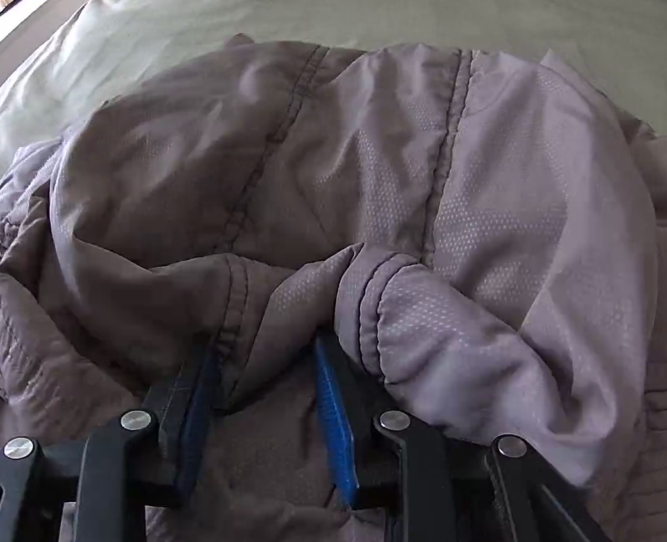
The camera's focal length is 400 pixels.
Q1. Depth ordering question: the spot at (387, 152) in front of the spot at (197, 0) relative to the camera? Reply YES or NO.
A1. YES

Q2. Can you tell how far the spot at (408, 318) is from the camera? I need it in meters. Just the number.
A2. 0.107

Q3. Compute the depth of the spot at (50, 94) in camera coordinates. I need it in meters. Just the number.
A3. 0.350

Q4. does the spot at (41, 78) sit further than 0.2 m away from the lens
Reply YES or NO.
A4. YES

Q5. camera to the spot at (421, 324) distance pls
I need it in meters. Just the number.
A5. 0.105

